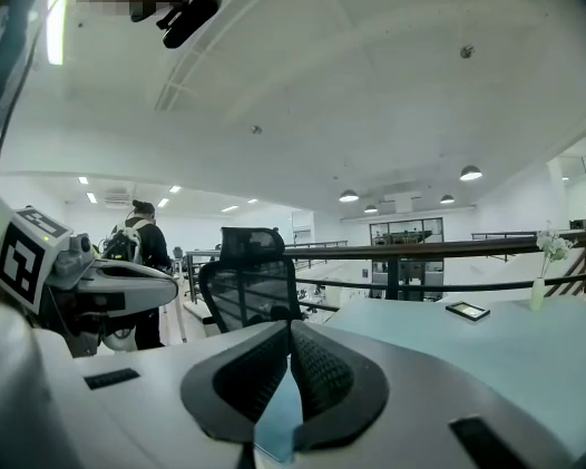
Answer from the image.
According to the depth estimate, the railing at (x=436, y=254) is 68 centimeters from the camera.
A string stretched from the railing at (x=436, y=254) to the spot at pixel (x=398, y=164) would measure 456 centimeters.
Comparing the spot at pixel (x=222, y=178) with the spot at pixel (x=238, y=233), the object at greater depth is the spot at pixel (x=222, y=178).
